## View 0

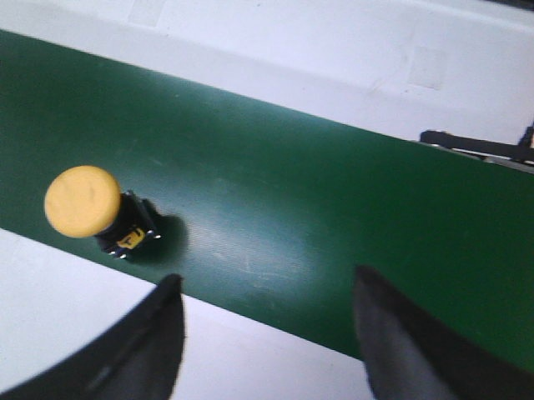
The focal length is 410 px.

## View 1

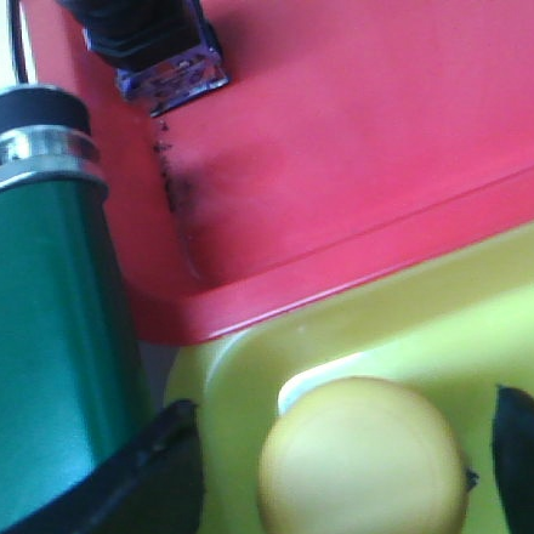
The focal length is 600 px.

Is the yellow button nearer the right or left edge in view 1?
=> right
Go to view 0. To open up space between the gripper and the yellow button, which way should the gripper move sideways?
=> right
